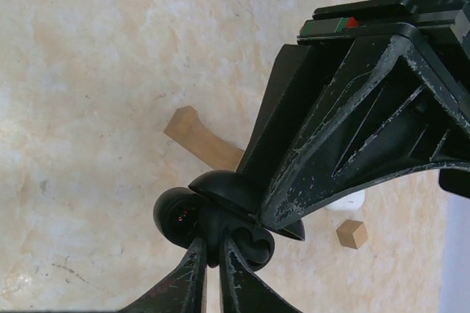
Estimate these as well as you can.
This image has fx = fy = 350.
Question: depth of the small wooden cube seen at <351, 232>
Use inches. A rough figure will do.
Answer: 17 in.

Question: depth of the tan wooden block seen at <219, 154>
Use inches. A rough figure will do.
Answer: 13 in.

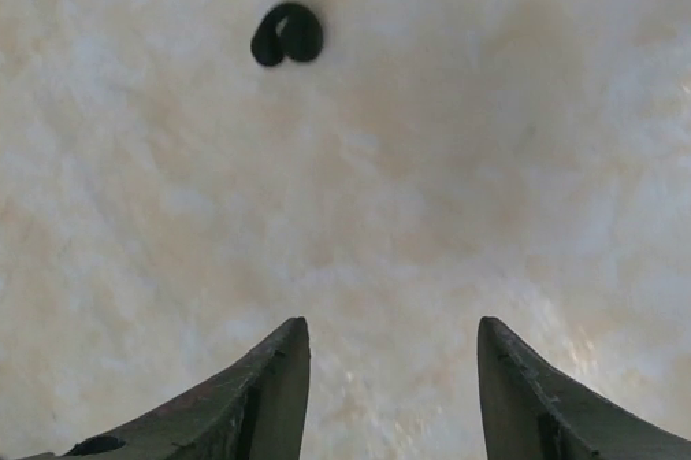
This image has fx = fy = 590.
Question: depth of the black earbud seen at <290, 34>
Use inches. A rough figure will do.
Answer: 8 in.

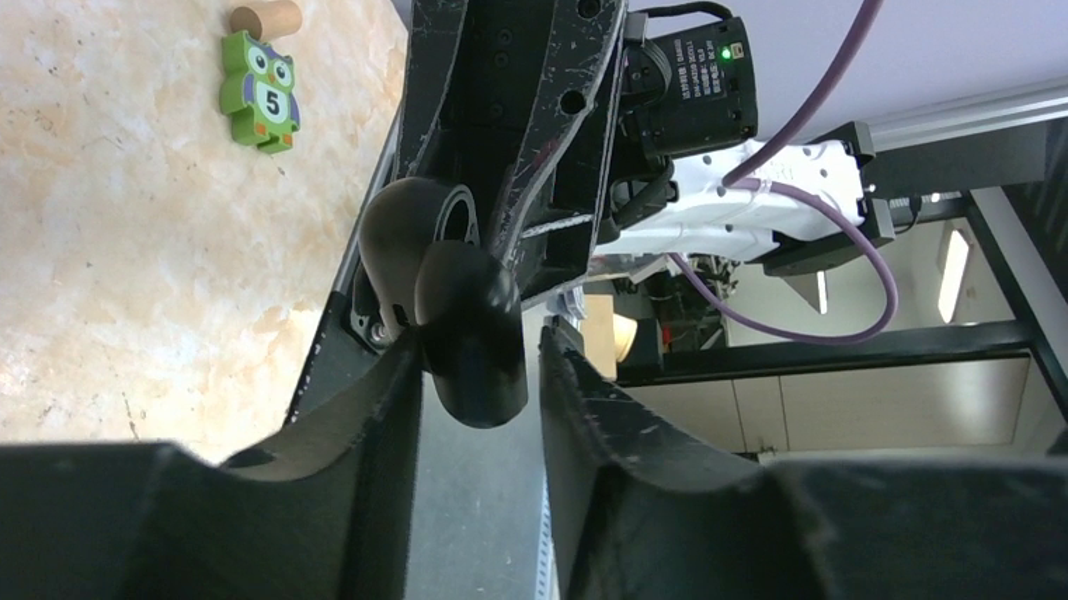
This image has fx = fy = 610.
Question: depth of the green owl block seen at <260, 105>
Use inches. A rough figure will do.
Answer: 15 in.

